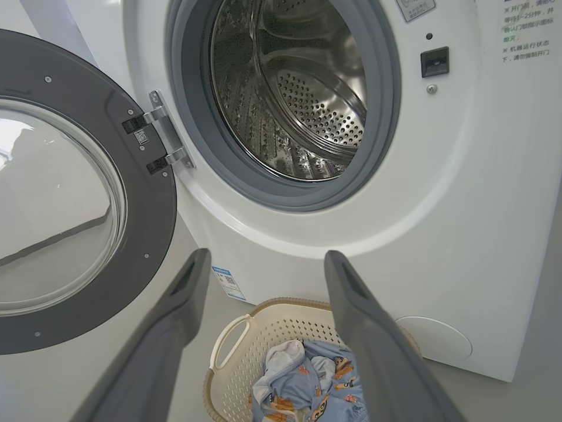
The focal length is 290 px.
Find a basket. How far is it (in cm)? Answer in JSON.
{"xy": [259, 328], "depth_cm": 50.8}
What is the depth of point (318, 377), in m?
0.44
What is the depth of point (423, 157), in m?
0.29
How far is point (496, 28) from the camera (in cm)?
19.2
